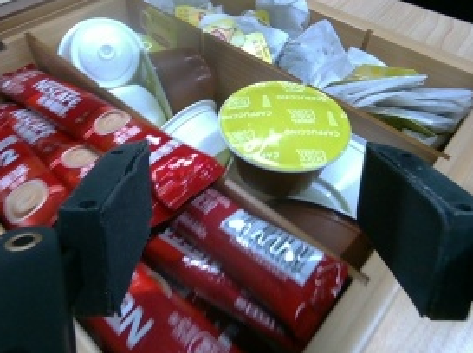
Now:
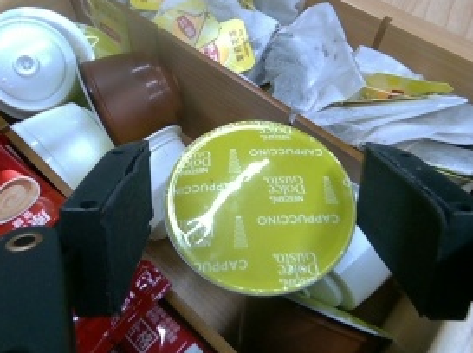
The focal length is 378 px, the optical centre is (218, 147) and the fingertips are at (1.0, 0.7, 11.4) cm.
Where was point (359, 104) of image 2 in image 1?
[351, 81]
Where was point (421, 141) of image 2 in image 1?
[397, 105]
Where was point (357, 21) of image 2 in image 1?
[348, 33]
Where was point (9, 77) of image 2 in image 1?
[93, 59]
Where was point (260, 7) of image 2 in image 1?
[275, 25]
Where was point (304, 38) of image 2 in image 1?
[308, 45]
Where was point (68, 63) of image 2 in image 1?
[134, 54]
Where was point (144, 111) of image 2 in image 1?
[193, 86]
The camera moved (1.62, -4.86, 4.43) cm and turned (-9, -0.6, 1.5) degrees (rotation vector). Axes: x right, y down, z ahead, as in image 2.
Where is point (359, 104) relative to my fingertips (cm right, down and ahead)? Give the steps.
Match in image 1: (351, 81)
Lens distortion: small
With the camera's turn undone = (351, 81) rotated by (9, 0.6, -1.5) degrees = (359, 13)
Shift in y = 13 - 104 = -91 px
Pixels from centre = 13 - 147 = -134 px
Depth = (focal length * move down - pixels from centre * move ahead) / shift = (378 * (-4.86) - (-134) * 4.43) / (-91) = (-1837.08 - (-593.62)) / (-91) = -1243.46 / (-91) = 13.7 cm
Right of the camera = (x - centre x) * depth / focal length = (359 - 218) * 13.7 / 378 = 5.1 cm
Down from the camera = (y - centre y) * depth / focal length = (104 - 147) * 13.7 / 378 = -1.6 cm
Offset = (right, down, depth) - fingertips = (5.1, -1.6, 13.7) - (1.0, 0.7, 11.4) = (4.1, -2.3, 2.3) cm
Between the fingers? no
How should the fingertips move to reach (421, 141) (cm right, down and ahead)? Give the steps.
Match in image 1: (397, 105)
Lens distortion: small
With the camera's turn undone = (397, 105) rotated by (9, 0.6, -1.5) degrees = (406, 38)
Shift in y = 38 - 141 = -103 px
Pixels from centre = 38 - 147 = -109 px
Depth = (focal length * move down - pixels from centre * move ahead) / shift = (378 * (-4.86) - (-109) * 4.43) / (-103) = (-1837.08 - (-482.87)) / (-103) = -1354.21 / (-103) = 13.1 cm
Right of the camera = (x - centre x) * depth / focal length = (421 - 218) * 13.1 / 378 = 7.0 cm
Down from the camera = (y - centre y) * depth / focal length = (141 - 147) * 13.1 / 378 = -0.2 cm
Offset = (right, down, depth) - fingertips = (7.0, -0.2, 13.1) - (1.0, 0.7, 11.4) = (6.0, -0.9, 1.7) cm
Between the fingers? no
